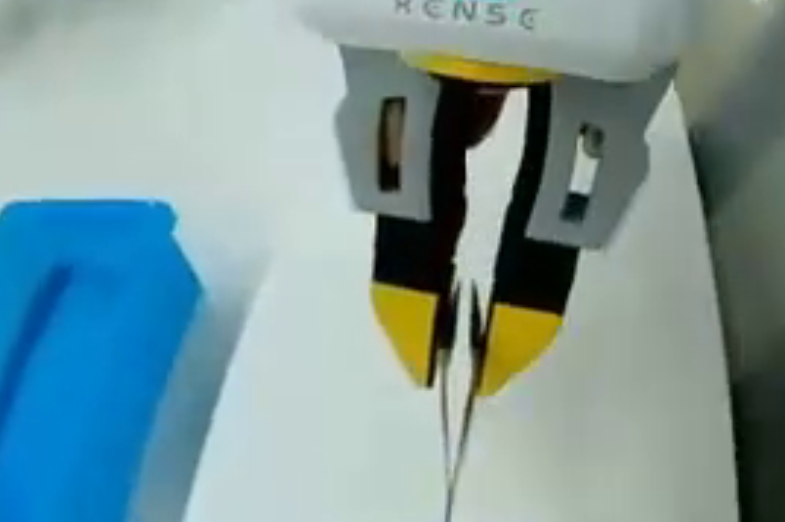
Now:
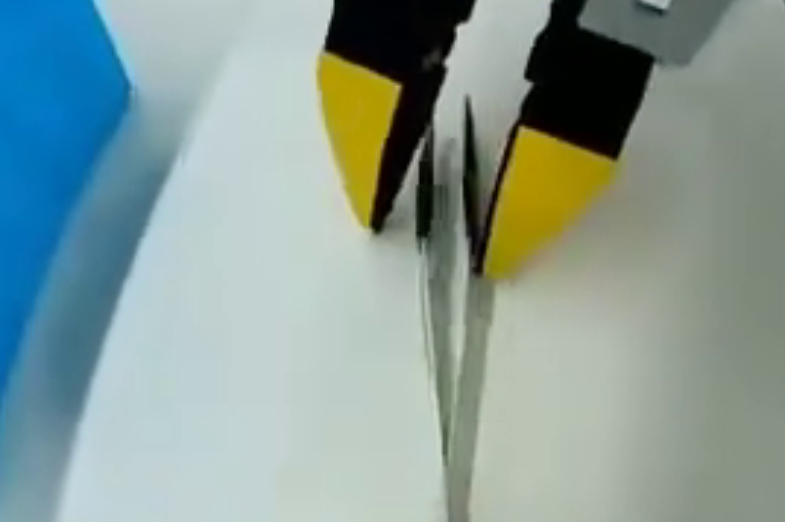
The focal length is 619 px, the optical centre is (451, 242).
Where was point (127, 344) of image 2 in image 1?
[216, 463]
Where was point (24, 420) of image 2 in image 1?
[147, 513]
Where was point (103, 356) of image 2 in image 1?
[200, 471]
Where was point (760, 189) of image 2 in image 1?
[653, 336]
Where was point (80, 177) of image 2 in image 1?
[172, 348]
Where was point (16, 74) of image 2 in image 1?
[110, 262]
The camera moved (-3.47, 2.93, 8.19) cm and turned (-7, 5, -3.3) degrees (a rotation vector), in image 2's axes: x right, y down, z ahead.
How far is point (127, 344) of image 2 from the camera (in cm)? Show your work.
Match in image 1: (216, 463)
Lens distortion: too large to triangulate
Estimated depth ~ 14.5 cm
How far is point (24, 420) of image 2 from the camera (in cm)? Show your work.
Match in image 1: (147, 513)
Lens distortion: too large to triangulate
Estimated depth ~ 13.3 cm
